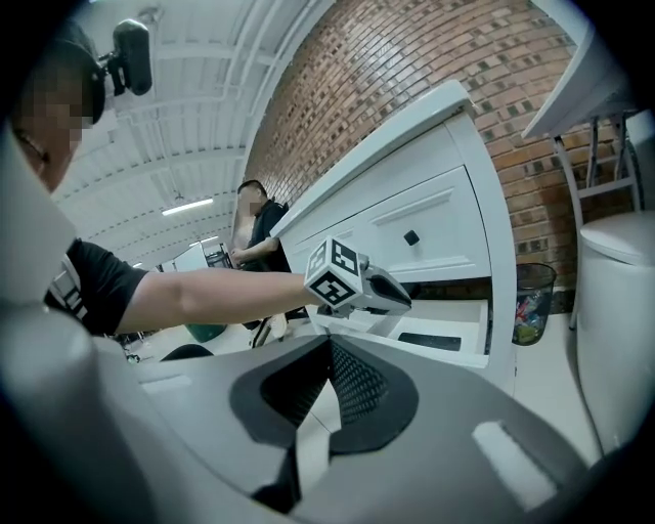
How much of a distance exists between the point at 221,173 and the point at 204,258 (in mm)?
1983

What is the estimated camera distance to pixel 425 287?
0.79m

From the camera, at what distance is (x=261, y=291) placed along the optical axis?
25.3 cm

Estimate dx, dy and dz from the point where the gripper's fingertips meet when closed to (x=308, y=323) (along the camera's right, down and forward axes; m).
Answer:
(-0.178, 0.537, 1.248)

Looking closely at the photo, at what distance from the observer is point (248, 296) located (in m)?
0.25

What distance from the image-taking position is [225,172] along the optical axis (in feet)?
8.93

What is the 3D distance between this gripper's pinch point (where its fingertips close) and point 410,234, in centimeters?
31.3

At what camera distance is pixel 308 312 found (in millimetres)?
991

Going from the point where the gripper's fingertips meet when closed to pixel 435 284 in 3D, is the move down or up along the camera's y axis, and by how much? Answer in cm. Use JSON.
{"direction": "down", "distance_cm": 7.8}

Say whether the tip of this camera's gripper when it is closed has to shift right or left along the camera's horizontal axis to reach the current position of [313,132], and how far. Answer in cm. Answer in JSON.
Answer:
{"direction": "left", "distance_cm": 11.3}

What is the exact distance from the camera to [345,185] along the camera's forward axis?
431mm

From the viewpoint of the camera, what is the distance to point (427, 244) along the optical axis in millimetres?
317

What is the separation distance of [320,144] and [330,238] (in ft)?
3.80

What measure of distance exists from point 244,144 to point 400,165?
10.800 ft

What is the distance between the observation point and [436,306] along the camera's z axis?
36.4cm

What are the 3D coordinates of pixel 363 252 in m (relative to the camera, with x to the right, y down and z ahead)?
(0.108, -0.023, 0.468)

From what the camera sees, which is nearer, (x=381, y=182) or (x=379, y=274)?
(x=379, y=274)

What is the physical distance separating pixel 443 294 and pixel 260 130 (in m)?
2.71

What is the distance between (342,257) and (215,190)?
447.9cm

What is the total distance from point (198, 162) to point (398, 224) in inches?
136.76

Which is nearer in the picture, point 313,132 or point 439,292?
point 439,292

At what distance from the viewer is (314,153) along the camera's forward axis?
3.624 ft

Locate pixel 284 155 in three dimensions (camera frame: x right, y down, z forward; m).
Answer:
(-0.479, -1.125, 1.443)

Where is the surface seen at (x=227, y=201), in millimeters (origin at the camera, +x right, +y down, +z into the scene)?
(-2748, -1600, 3633)

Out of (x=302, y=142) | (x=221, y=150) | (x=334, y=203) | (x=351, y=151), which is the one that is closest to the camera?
(x=351, y=151)

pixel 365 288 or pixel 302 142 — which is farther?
pixel 302 142

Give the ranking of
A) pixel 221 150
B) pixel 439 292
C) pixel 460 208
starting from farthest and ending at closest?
pixel 221 150 > pixel 439 292 > pixel 460 208
